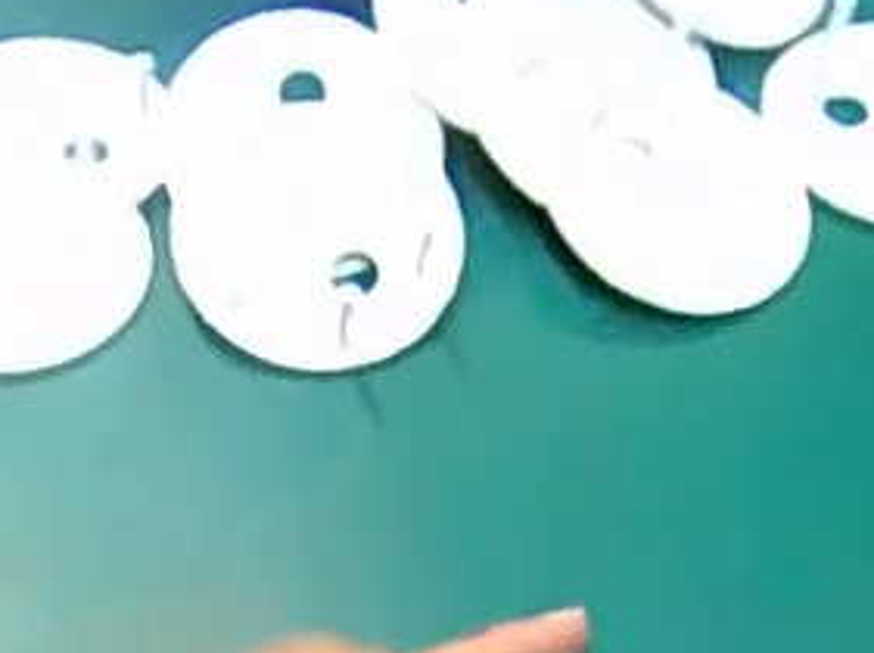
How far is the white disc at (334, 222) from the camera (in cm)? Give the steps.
Opposite edges: (167, 239), (465, 239)
Actual size: about 6.5 cm
Apparent size = 465 - 167 = 298 px
Focal length: about 1980 px
Distance = focal length * actual size / apparent size = 1980 * 6.5 / 298 = 43.2 cm
